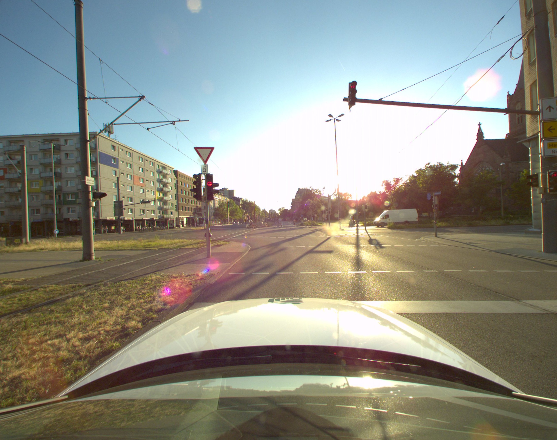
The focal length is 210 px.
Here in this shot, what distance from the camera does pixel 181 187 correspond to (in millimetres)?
77645

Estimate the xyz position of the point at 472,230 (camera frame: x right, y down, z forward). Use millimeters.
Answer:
(19054, 1201, 20953)

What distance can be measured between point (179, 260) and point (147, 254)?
353 cm

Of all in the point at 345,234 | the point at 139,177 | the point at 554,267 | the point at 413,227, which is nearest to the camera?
the point at 554,267

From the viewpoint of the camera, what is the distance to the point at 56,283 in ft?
18.8

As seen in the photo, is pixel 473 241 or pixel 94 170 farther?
pixel 94 170

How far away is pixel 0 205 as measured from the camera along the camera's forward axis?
43501mm

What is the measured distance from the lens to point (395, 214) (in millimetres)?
34298

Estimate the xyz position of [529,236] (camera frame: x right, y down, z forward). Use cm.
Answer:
(1555, 108, 1312)

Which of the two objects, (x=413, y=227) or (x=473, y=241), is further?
(x=413, y=227)

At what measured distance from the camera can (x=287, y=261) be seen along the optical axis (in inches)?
297

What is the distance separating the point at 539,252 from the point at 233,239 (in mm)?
16872

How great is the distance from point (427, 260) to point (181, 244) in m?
14.0

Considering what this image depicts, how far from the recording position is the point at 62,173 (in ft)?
142

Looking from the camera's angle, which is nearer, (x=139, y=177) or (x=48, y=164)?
(x=48, y=164)

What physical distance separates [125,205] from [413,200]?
3265 inches

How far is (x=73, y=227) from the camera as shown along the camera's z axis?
4622cm

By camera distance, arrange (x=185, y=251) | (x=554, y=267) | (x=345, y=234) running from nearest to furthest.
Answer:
(x=554, y=267), (x=185, y=251), (x=345, y=234)

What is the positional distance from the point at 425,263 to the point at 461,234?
46.3 feet

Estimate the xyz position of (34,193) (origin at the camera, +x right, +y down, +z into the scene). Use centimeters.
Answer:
(-5167, -515, 4343)

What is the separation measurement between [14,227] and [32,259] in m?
56.8

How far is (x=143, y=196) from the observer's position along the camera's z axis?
5661 cm

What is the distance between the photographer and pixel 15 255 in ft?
35.6
